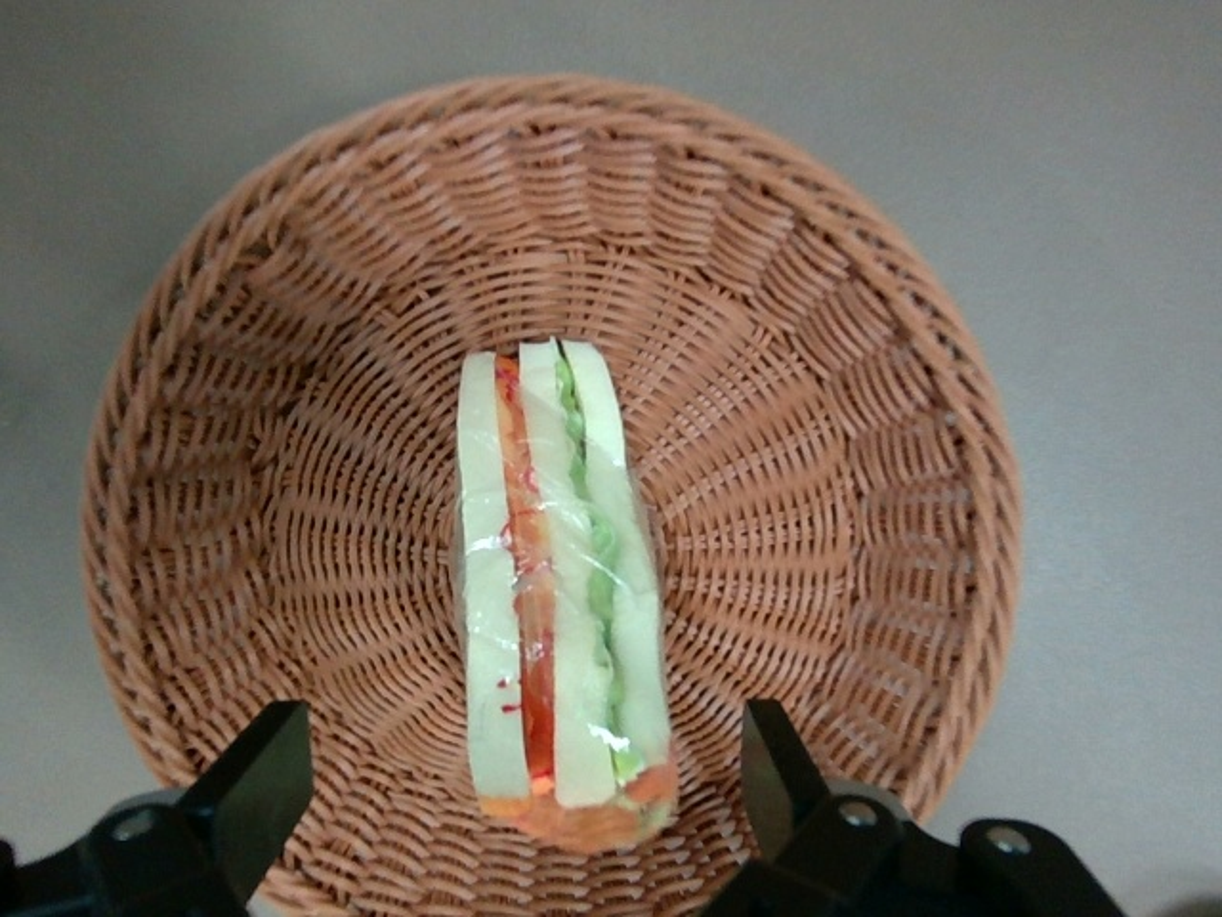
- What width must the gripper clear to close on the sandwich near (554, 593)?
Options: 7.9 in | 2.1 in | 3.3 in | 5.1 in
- 2.1 in
